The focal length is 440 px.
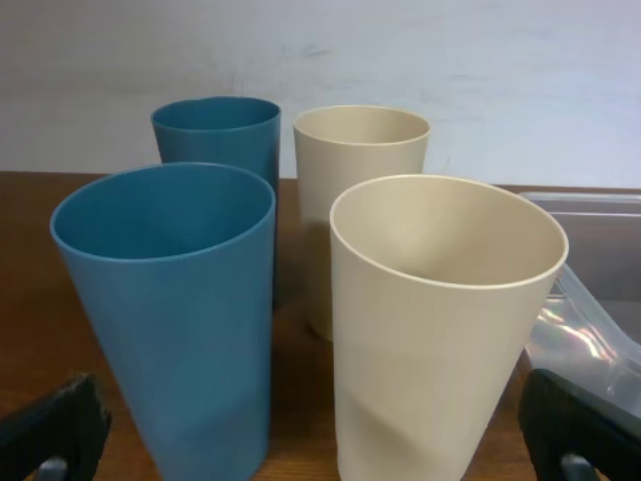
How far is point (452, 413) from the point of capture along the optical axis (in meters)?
0.164

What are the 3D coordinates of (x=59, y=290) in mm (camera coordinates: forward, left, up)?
(402, 245, -47)

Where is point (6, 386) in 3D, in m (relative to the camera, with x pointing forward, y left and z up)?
(0.306, 0.226, -0.105)

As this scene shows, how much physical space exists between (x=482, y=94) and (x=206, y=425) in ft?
1.753

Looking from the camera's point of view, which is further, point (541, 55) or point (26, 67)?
point (26, 67)

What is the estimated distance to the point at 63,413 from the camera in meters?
0.079

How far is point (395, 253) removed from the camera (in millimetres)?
220

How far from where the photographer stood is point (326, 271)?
31.6cm

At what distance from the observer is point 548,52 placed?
53.9 cm

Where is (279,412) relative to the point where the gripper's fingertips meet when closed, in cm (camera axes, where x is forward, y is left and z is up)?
(19.6, 2.6, -8.2)

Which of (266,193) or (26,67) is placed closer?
(266,193)

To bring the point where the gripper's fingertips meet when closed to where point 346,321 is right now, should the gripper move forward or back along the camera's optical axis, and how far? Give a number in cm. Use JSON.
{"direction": "forward", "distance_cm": 6.9}

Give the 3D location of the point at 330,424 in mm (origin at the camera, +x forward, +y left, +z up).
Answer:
(284, -6, -121)

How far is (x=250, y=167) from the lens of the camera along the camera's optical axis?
28.6 cm

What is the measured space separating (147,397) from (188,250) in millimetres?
81

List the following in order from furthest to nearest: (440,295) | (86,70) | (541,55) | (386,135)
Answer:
(86,70) > (541,55) > (386,135) > (440,295)

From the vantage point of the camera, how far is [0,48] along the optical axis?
0.582m

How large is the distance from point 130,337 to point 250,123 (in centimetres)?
21.1

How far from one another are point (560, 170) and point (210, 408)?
1.968 ft

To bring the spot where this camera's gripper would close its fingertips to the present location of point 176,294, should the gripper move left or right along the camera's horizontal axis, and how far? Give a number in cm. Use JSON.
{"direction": "left", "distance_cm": 5.0}

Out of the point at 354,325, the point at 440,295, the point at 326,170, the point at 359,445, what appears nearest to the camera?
the point at 440,295

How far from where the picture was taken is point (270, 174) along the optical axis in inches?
11.92

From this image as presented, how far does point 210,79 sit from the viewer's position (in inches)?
23.02

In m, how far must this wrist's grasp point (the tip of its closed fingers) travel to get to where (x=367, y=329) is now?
0.061

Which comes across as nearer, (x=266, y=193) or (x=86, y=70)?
(x=266, y=193)

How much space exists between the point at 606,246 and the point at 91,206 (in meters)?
0.375

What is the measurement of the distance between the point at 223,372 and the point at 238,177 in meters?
0.093
